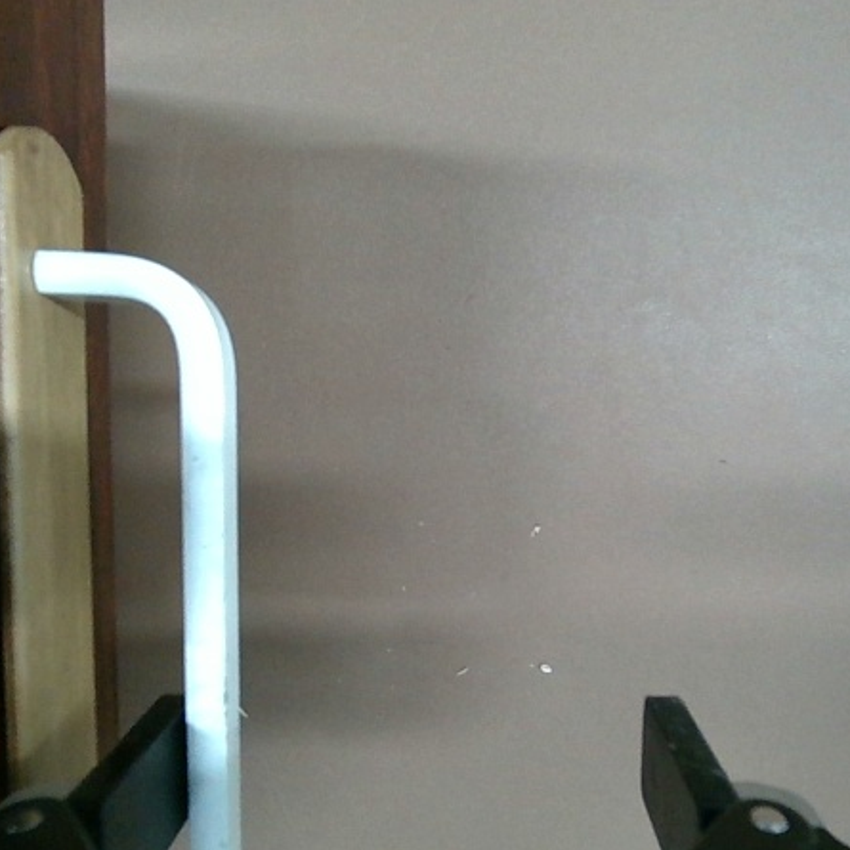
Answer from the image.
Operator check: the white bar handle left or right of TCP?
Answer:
left
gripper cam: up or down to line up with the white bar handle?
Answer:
up
